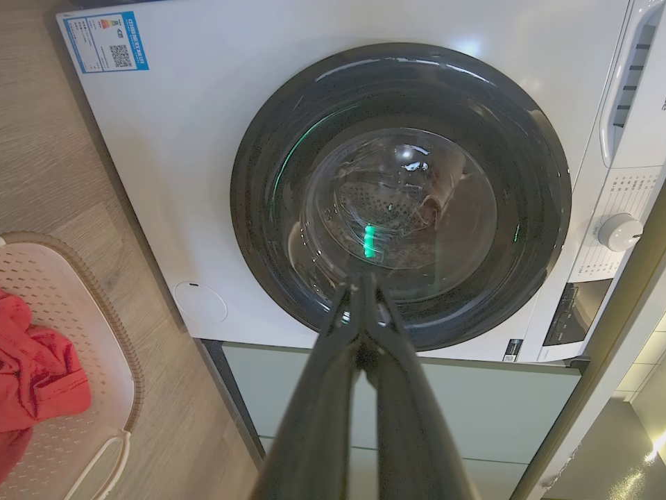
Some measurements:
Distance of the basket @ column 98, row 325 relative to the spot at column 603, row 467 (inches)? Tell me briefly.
approx 68.7 inches
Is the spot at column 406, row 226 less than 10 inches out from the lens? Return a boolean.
False
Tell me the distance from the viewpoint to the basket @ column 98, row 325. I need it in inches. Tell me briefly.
17.4 inches from the camera.
